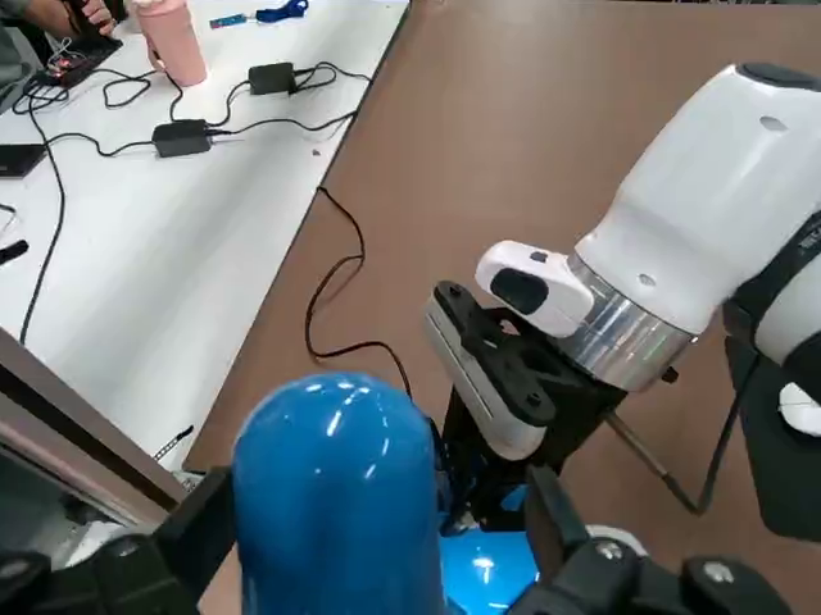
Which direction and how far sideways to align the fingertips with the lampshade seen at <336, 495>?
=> 0.008 m left.
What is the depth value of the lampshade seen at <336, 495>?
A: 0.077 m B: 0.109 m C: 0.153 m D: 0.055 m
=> B
